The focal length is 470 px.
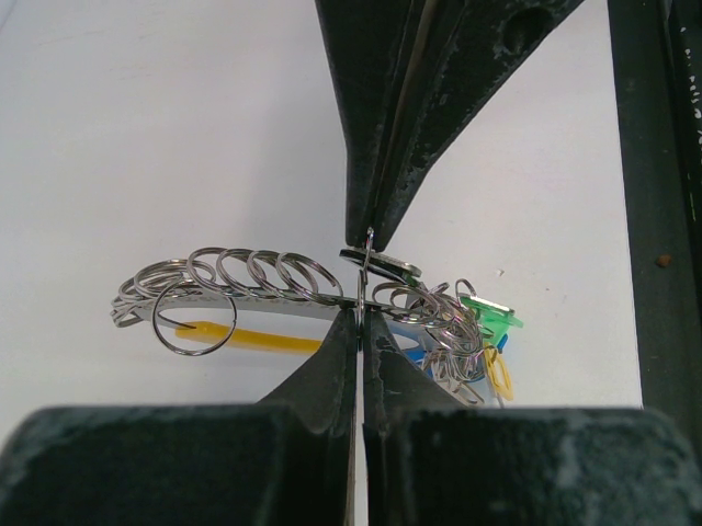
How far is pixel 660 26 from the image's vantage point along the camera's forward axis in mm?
319

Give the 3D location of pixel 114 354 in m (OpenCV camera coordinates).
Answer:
(-0.172, 0.067, 0.349)

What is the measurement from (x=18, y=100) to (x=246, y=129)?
0.329m

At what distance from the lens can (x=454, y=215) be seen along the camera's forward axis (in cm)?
30.1

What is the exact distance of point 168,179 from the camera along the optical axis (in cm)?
40.5

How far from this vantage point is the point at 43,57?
22.07 inches

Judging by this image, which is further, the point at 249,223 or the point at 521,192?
the point at 249,223

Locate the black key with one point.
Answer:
(385, 264)

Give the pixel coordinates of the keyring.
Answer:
[261,274]

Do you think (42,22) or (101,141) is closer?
(101,141)

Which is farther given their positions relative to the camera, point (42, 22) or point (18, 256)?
point (42, 22)

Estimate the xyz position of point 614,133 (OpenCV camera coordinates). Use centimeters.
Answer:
(16.3, -8.0, 28.5)

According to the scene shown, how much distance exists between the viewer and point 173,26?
0.496 meters

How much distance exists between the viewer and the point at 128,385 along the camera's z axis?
1.097 feet

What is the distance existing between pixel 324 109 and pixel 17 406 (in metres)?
0.326

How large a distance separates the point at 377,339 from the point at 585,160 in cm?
23.4

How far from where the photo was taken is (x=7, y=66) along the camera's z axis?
1.907 ft

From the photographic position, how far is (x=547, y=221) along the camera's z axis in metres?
0.278

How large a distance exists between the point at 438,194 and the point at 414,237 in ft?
0.111
